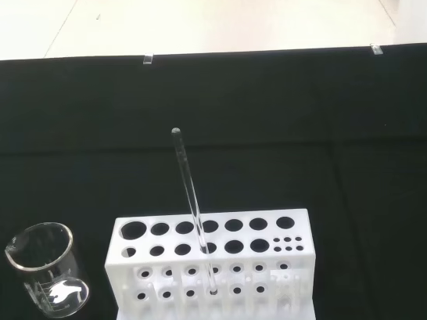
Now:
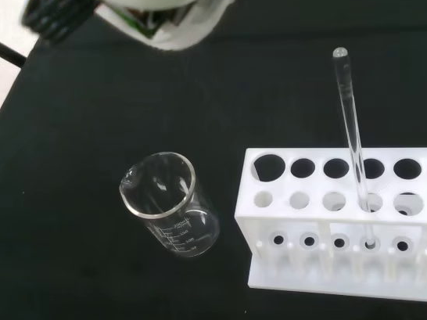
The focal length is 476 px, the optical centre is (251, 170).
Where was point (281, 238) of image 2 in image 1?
[143, 294]
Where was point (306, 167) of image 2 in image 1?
[163, 228]
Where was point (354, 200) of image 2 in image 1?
[197, 248]
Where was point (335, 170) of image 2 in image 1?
[184, 229]
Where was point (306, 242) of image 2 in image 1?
[164, 296]
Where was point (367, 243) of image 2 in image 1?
[211, 291]
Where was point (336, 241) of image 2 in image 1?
[188, 292]
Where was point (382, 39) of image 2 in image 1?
[223, 151]
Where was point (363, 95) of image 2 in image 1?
[209, 189]
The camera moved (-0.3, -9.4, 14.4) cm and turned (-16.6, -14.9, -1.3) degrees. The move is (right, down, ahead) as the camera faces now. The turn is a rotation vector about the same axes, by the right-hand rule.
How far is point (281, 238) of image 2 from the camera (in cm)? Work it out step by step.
Match in image 1: (143, 294)
Lens distortion: small
With the camera's turn undone = (143, 294) rotated by (16.6, 14.9, 1.3) degrees = (270, 150)
Parallax in y = 150 − 238 = -88 px
Pixels from centre = 150 − 170 = -20 px
Depth = (focal length × move down − pixels from centre × move ahead) / parallax = (476 × (-9.4) − (-20) × 14.4) / (-88) = (-4474.4 − (-288)) / (-88) = -4186.4 / (-88) = 47.6 cm
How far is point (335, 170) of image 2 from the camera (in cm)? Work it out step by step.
Match in image 1: (184, 229)
Lens distortion: small
With the camera's turn undone = (184, 229) rotated by (16.6, 14.9, 1.3) degrees = (310, 89)
Parallax in y = 89 − 170 = -81 px
Pixels from centre = 89 − 170 = -81 px
Depth = (focal length × move down − pixels from centre × move ahead) / parallax = (476 × (-9.4) − (-81) × 14.4) / (-81) = (-4474.4 − (-1166.4)) / (-81) = -3308 / (-81) = 40.8 cm
